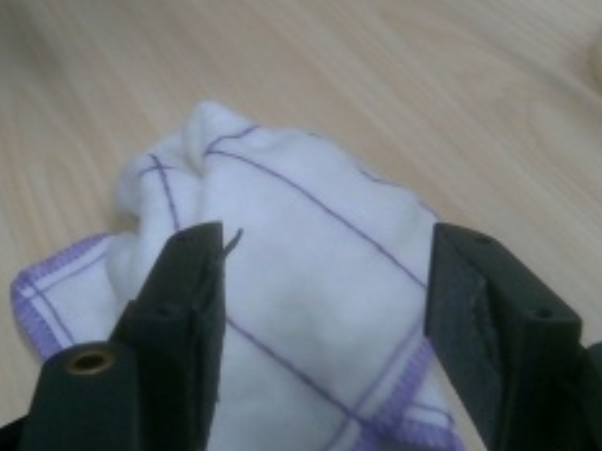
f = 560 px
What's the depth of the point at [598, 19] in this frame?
about 28.9 cm

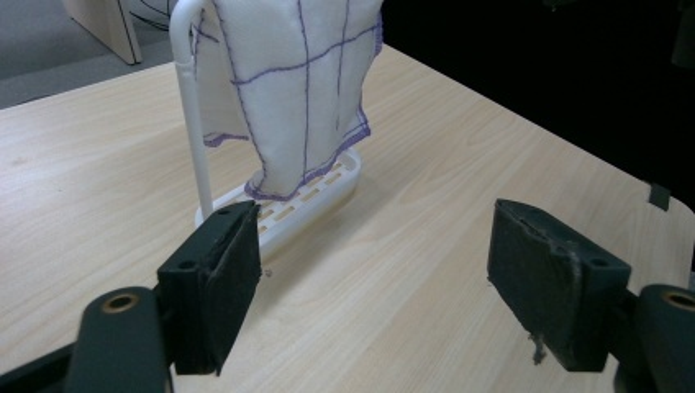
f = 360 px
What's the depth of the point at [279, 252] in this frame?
about 29.0 cm

